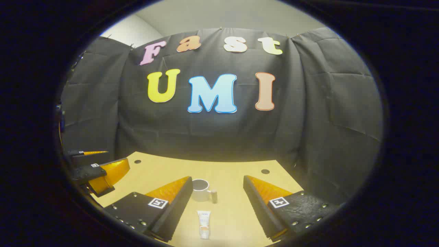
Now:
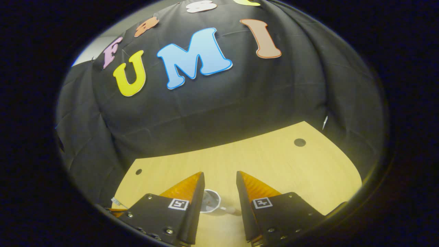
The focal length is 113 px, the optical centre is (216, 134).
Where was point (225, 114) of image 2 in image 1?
[220, 141]
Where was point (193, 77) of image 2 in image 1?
[208, 110]
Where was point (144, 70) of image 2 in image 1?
[175, 88]
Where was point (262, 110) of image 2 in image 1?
[246, 145]
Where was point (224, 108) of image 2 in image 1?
[220, 138]
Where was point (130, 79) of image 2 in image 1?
[161, 89]
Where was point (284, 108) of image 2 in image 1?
[262, 147]
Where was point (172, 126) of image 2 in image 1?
[178, 138]
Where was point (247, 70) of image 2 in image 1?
[245, 116]
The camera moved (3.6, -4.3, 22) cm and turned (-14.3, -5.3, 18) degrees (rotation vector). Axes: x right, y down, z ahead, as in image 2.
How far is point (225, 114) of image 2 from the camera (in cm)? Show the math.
Match in image 1: (220, 141)
Lens distortion: small
Without the rotation = (220, 141) rotated by (14.3, 5.3, -18) degrees = (228, 110)
Shift in y = 110 − 114 = -4 px, too small to triangulate
Depth by eye ≈ 52.9 cm
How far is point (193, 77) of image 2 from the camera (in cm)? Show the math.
Match in image 1: (208, 110)
Lens distortion: too large to triangulate
Depth by eye ≈ 45.3 cm
